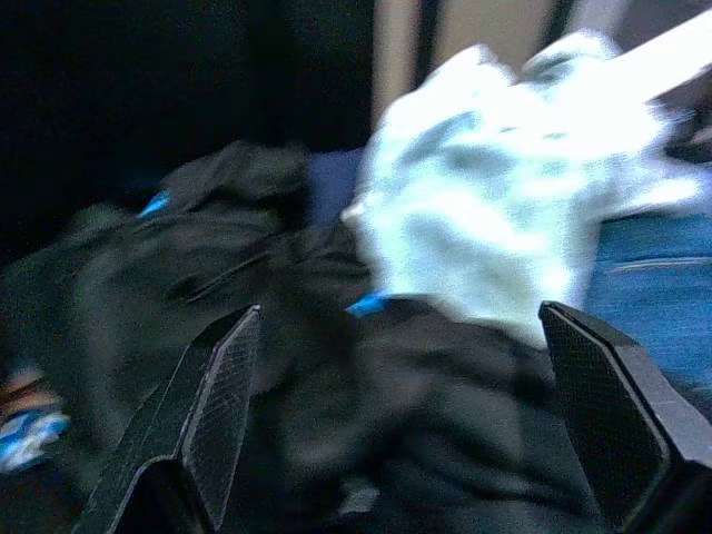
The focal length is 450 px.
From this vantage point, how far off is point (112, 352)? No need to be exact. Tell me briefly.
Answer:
Point (112, 352) is at a depth of 187 mm.
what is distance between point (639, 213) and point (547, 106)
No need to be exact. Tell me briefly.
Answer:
Point (639, 213) and point (547, 106) sit about 66 mm from each other.
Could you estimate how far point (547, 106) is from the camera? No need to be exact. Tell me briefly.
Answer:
The z-distance from the camera to point (547, 106) is 215 mm.
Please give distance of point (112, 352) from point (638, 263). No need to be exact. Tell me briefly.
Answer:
A straight line from point (112, 352) to point (638, 263) would be 229 mm long.
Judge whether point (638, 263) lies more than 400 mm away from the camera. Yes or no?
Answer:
no
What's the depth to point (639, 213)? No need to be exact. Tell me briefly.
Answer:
The camera sees point (639, 213) at a depth of 193 mm.
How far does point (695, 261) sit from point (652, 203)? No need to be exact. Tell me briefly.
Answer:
Between point (652, 203) and point (695, 261), the distance is 40 mm.
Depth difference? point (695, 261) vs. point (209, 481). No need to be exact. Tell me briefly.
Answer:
Along the optical axis, point (695, 261) is offset behind point (209, 481) by 124 mm.
